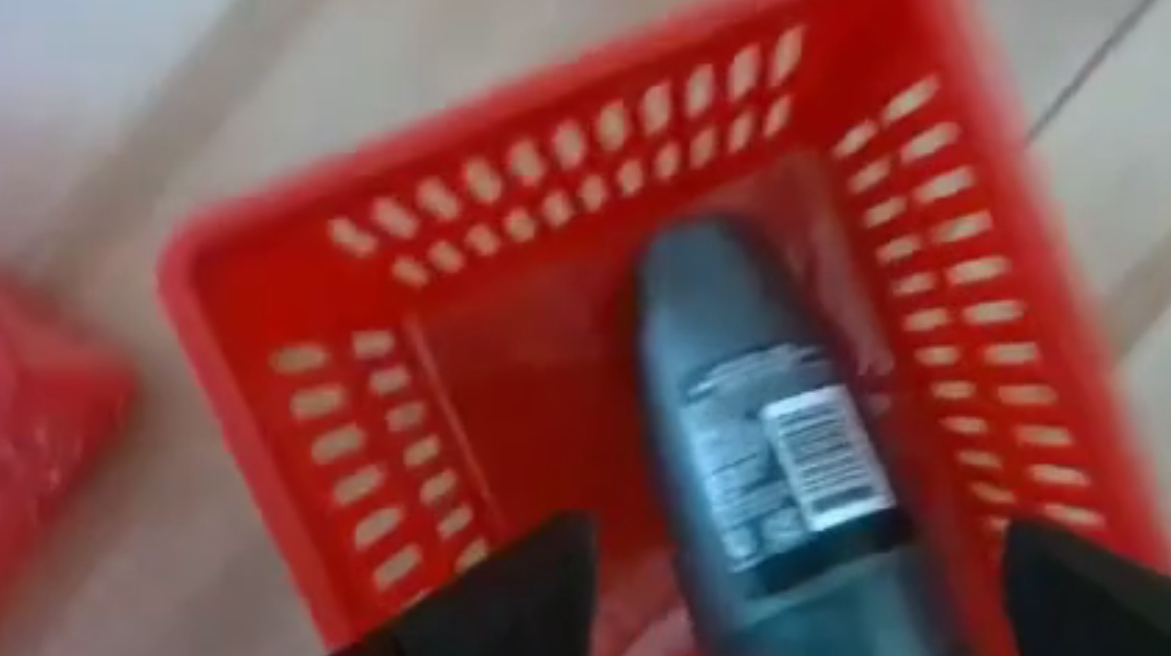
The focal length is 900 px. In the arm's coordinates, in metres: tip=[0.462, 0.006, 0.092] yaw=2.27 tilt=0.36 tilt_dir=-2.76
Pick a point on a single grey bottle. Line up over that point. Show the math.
Single grey bottle: pixel (780, 526)
Going straight down, the gripper lands at: (744, 500)
Gap right in the image: about 0.006 m
Gap up in the image: about -0.005 m
Image right, in the arm's axes = (cos(yaw), sin(yaw)) = (cos(2.27), sin(2.27)) = (-0.644, 0.765)
Image up, in the arm's axes = (-sin(yaw), cos(yaw)) = (-0.765, -0.644)
Move = gap right * image right + gap up * image up = 0.006 * (-0.644, 0.765) + (-0.005) * (-0.765, -0.644) = (0.000, 0.008) m
Target = tip + move = (0.462, 0.006) + (0.000, 0.008) = (0.462, 0.014) m
Distance to move = sqrt(0.000^2 + 0.008^2) = 0.008 m
Already lined up (within 0.02 m)? 0.008 < 0.02, so yes
